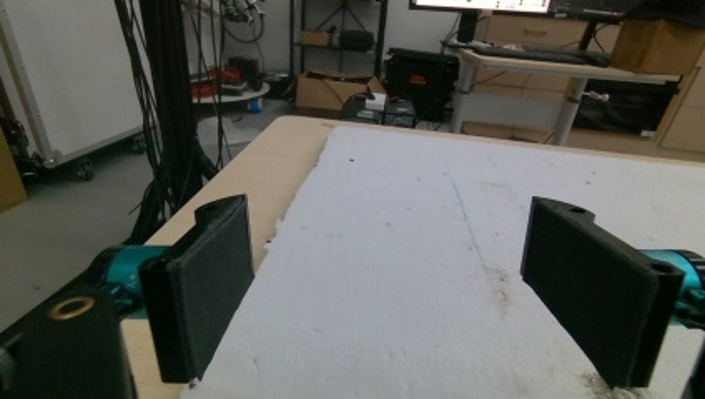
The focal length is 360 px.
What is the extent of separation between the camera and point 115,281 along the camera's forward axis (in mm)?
73

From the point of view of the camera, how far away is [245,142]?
216.2 cm

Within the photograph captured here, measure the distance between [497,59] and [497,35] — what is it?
3.774ft

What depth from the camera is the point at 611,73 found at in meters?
1.346

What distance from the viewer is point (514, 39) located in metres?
2.334

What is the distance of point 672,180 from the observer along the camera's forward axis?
414 millimetres

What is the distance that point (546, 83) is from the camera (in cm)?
231.5

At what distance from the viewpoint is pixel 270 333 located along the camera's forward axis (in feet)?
0.594

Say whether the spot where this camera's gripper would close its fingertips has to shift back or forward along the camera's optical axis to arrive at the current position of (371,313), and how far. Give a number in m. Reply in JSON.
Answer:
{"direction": "forward", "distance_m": 0.085}

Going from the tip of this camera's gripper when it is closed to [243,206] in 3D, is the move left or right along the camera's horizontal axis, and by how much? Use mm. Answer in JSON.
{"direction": "left", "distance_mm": 38}

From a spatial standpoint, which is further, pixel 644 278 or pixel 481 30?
pixel 481 30

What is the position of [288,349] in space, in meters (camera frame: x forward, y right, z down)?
(0.173, -0.031, 0.072)

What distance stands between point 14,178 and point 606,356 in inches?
76.89

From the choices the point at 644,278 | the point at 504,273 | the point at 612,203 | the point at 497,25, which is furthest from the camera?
the point at 497,25

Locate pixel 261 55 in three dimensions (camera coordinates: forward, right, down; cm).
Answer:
(314.6, -79.4, -125.9)

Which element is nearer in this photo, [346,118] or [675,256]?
[675,256]

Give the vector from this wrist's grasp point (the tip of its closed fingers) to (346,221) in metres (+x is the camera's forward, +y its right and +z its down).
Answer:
(0.167, -0.014, 0.010)

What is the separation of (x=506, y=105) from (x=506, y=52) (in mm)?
487

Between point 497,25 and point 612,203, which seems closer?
point 612,203

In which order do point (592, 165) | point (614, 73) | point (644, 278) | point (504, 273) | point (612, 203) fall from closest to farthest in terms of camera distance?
1. point (644, 278)
2. point (504, 273)
3. point (612, 203)
4. point (592, 165)
5. point (614, 73)

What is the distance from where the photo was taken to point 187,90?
44.29 inches

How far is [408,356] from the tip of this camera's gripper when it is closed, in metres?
0.094

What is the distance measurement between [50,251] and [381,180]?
1.392 meters

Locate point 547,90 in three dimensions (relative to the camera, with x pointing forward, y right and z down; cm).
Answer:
(232.2, 126.2, -70.7)

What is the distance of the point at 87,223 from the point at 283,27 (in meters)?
2.315

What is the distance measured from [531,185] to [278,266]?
0.915ft

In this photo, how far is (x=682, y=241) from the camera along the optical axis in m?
0.293
